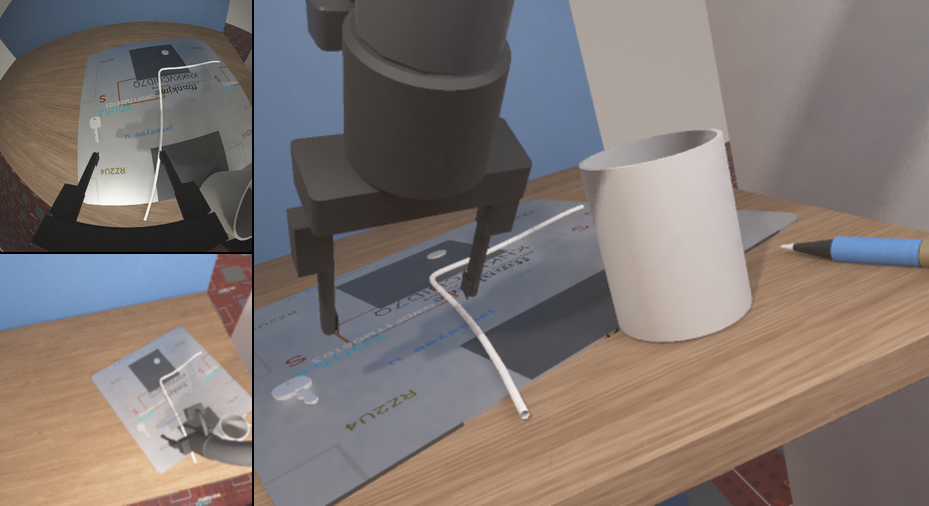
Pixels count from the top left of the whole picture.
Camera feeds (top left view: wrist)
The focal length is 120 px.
**Give the straight-line distance between the coin and the tool tip.**
about 30.1 centimeters

**Give the straight-line distance between the key and the tool tip.**
about 10.7 centimeters

